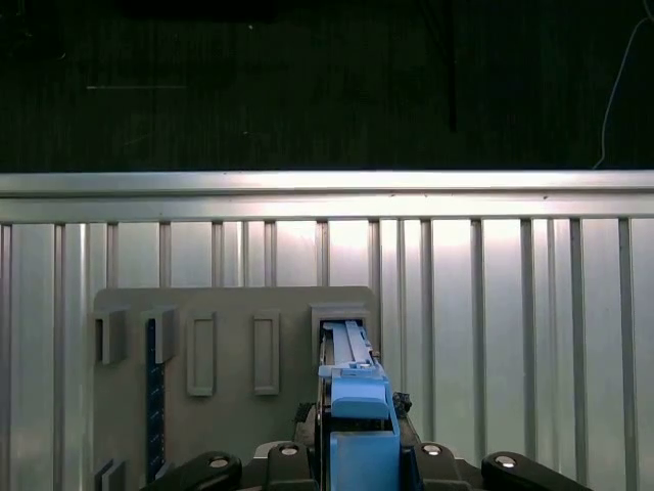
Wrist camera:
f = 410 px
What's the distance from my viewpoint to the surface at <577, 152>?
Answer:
45.8 inches
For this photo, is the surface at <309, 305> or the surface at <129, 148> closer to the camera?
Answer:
the surface at <309, 305>
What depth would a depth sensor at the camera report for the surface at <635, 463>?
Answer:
12.3 inches
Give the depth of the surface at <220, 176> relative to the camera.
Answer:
11.9 inches
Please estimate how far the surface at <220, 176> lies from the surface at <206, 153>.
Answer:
34.2 inches
